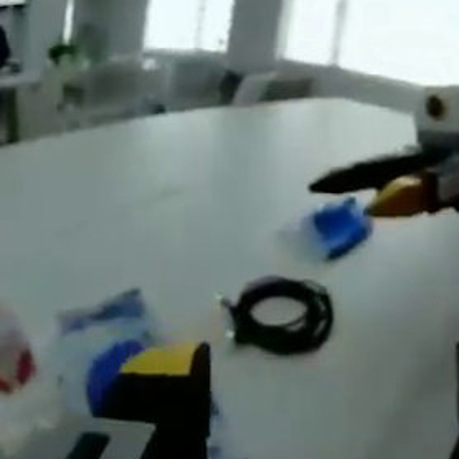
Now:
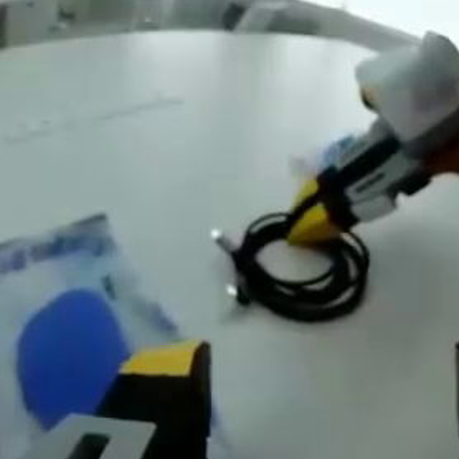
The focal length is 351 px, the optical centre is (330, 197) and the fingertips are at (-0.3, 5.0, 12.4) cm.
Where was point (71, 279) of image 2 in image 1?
[120, 334]
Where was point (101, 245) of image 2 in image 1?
[139, 310]
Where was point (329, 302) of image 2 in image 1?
[303, 339]
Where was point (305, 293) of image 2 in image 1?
[286, 333]
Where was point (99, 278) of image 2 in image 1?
[140, 332]
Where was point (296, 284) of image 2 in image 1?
[279, 327]
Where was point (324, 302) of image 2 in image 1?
[299, 339]
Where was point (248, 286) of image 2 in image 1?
[243, 332]
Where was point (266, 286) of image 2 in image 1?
[257, 331]
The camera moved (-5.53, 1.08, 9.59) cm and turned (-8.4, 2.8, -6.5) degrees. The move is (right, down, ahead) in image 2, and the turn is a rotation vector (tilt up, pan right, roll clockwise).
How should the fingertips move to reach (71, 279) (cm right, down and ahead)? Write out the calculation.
Match in image 1: (120, 334)
Lens distortion: too large to triangulate
Estimated depth: about 18.2 cm
Right of the camera: about -17.3 cm
Down from the camera: about 5.5 cm
From the fingertips = (right, down, depth) - fingertips = (-17.3, 5.5, 18.2) - (-0.3, 5.0, 12.4) = (-17.0, 0.5, 5.8) cm
Is that point where the fingertips would close? no
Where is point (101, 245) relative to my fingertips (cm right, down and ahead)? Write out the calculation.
Match in image 1: (139, 310)
Lens distortion: too large to triangulate
Estimated depth: about 21.2 cm
Right of the camera: about -16.5 cm
Down from the camera: about 3.4 cm
From the fingertips = (right, down, depth) - fingertips = (-16.5, 3.4, 21.2) - (-0.3, 5.0, 12.4) = (-16.2, -1.6, 8.8) cm
Is that point where the fingertips would close? no
